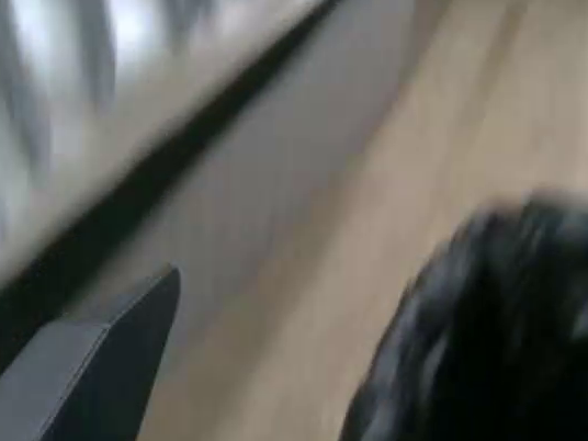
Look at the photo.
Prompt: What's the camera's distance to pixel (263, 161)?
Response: Roughly 63.8 cm.

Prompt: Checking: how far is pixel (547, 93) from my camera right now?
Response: Roughly 96.4 cm.

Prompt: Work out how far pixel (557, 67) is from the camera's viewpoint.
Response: Roughly 102.4 cm.

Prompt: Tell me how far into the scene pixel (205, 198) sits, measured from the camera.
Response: Roughly 56.1 cm.

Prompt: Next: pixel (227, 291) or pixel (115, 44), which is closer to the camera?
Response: Pixel (115, 44).

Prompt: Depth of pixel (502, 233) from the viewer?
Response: Roughly 29.7 cm.

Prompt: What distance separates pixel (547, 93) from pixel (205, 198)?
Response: Roughly 70.8 cm.

